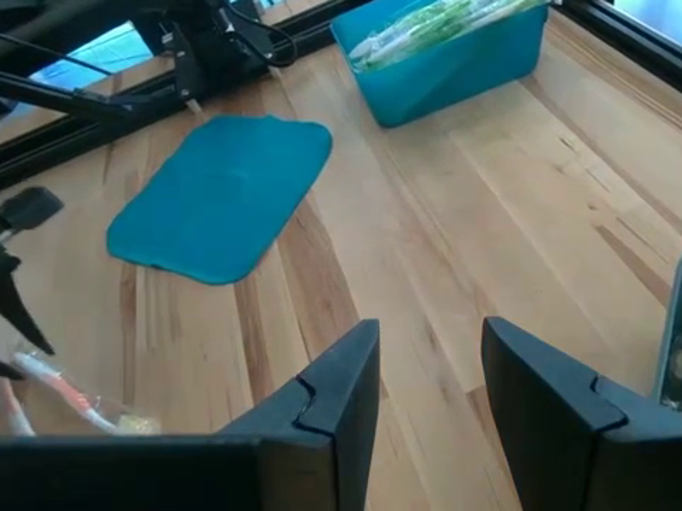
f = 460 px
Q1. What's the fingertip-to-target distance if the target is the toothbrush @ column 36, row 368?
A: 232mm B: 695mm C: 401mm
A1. C: 401mm

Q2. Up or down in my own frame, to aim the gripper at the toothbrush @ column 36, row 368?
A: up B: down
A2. B: down

